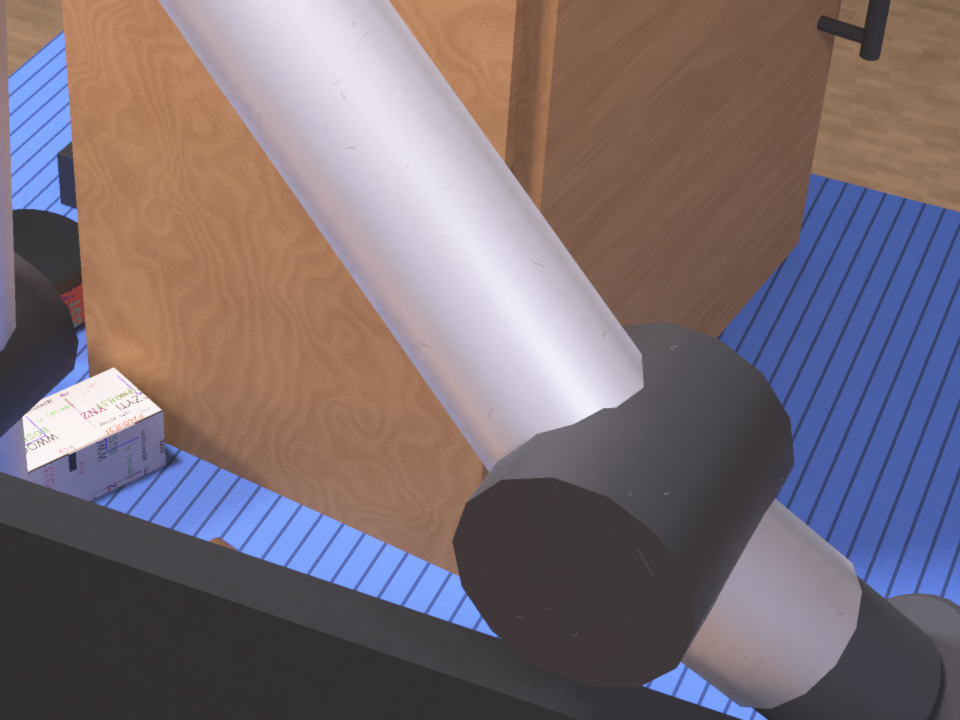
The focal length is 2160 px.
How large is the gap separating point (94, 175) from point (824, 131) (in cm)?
201.4

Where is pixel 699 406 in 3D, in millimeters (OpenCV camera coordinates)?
(58, 12, 569)

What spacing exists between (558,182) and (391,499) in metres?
0.203

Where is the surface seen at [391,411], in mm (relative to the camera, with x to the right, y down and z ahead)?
(-41, 24, 996)

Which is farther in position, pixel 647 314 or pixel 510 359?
pixel 647 314

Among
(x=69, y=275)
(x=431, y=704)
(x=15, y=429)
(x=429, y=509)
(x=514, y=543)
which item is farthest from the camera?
(x=69, y=275)

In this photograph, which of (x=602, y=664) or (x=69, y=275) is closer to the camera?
(x=602, y=664)

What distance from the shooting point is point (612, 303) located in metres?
1.015

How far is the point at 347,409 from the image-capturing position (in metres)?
1.011

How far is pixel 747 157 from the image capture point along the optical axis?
43.98 inches

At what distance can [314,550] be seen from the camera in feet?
3.414

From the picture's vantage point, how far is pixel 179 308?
103.6cm

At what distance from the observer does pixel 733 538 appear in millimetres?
563

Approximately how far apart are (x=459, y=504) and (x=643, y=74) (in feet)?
0.712

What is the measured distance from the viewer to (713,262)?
3.710 feet

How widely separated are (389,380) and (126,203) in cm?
15.3

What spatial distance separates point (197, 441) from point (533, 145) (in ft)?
0.954

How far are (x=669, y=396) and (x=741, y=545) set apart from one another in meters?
0.044

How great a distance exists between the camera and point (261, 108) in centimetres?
58.1

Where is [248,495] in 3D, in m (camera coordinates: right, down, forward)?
(-0.114, 0.067, 1.069)

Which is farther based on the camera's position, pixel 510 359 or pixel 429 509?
pixel 429 509

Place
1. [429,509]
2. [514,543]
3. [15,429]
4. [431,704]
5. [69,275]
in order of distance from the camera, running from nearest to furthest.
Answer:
[514,543] → [431,704] → [15,429] → [429,509] → [69,275]

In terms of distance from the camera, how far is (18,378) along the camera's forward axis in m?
0.819
